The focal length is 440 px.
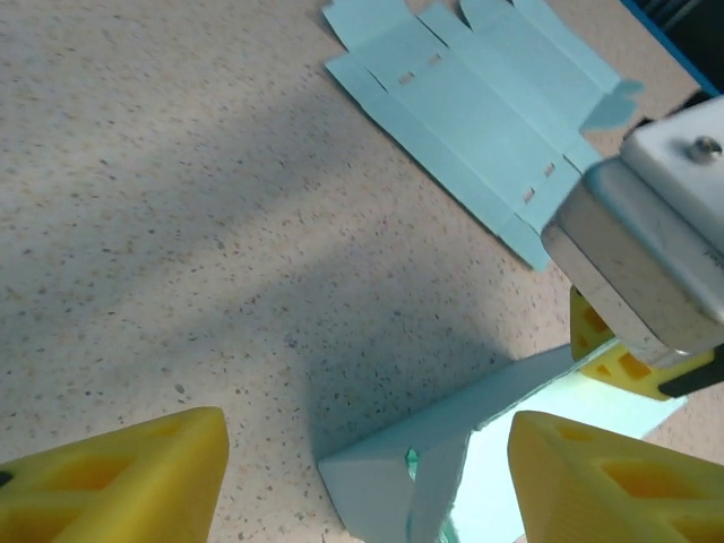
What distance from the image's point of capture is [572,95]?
45.7 centimetres

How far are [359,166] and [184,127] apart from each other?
12.1 cm

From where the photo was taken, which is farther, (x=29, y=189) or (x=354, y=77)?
(x=354, y=77)

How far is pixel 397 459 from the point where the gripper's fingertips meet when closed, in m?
0.070

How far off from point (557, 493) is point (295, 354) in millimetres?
196

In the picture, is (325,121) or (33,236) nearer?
(33,236)

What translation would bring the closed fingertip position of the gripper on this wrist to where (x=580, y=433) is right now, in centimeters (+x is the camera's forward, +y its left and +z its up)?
(-1.5, -3.8, 0.5)

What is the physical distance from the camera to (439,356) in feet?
0.940

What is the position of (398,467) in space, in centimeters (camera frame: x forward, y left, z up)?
(15.4, -1.3, -6.9)

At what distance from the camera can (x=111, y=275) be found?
0.776 feet

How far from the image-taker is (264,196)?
288 millimetres

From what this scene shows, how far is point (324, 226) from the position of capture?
0.294 metres

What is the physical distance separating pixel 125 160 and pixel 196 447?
0.238m

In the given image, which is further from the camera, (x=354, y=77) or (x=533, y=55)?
(x=533, y=55)

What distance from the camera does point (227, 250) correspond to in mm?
265

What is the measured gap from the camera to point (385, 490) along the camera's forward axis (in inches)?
6.71

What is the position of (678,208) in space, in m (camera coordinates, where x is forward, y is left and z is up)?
(0.083, -0.060, 0.012)

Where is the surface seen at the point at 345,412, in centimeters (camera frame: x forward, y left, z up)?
(25.2, 0.9, -8.1)

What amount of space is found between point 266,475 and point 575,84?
0.478 metres

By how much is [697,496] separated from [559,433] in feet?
0.068

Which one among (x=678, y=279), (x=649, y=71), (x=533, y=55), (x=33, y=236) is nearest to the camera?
(x=678, y=279)

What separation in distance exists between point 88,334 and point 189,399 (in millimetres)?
61

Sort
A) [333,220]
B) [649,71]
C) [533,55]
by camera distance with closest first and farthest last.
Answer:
[333,220] < [533,55] < [649,71]

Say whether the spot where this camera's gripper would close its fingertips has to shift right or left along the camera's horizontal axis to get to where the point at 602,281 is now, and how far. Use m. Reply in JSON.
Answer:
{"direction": "right", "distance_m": 0.051}

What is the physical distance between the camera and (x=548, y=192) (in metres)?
0.385

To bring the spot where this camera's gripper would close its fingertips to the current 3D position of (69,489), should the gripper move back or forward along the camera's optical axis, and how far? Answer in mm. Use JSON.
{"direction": "back", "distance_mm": 29}

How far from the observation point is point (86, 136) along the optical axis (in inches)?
10.28
